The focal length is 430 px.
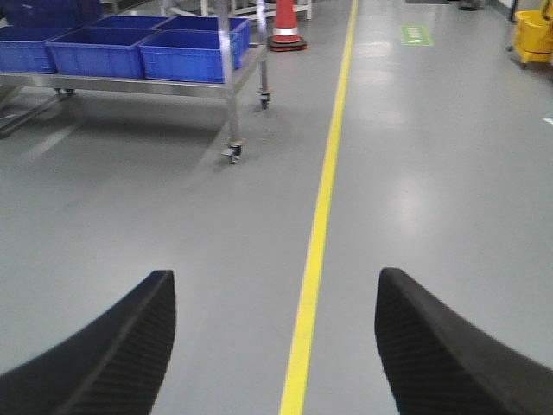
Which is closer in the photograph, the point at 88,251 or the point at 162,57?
the point at 88,251

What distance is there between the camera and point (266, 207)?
1870 millimetres

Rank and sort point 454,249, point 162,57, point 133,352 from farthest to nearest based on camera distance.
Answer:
point 162,57, point 454,249, point 133,352

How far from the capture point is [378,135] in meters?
2.430

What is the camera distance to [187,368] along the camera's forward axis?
123.2cm

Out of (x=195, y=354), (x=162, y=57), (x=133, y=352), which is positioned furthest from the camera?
(x=162, y=57)

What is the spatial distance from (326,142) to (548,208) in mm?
1087

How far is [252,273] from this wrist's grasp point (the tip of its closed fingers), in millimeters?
1444

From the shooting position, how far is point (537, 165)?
6.946 feet

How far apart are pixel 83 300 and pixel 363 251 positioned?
1005mm

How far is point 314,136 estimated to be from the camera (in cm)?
244.4

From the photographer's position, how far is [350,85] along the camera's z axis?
10.192ft

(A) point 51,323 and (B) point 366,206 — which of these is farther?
(B) point 366,206

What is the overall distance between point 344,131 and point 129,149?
1211mm

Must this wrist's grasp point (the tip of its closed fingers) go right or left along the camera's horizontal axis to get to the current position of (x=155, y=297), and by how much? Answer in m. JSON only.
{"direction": "left", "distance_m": 0.028}

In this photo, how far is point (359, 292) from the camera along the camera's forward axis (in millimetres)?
1457

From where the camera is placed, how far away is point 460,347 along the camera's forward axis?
79mm

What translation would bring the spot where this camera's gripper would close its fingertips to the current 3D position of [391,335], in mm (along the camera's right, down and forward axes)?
(29, 5, -13)

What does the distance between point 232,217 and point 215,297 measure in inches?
17.69

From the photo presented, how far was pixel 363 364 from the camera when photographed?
123.3 cm

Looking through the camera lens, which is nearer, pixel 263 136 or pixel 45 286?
pixel 45 286

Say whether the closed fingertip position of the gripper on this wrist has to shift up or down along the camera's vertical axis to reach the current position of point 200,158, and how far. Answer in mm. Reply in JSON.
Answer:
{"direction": "up", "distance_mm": 217}

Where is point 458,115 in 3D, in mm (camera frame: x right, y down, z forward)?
(1120, -480, 2623)

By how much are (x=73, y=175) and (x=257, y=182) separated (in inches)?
35.90

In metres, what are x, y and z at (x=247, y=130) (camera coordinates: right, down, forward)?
(-0.159, -0.371, 2.513)

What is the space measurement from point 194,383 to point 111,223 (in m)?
0.864

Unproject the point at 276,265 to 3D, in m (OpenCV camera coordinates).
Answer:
(0.009, 0.264, 1.570)
